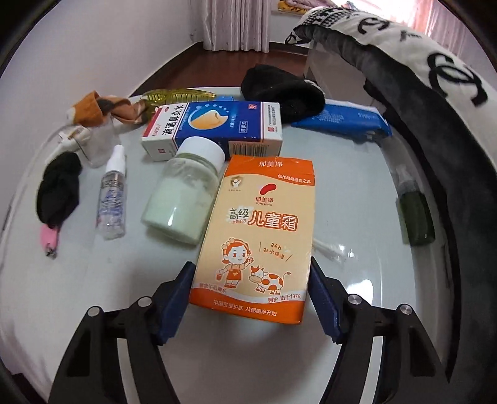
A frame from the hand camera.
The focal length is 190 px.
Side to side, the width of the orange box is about 64 mm.
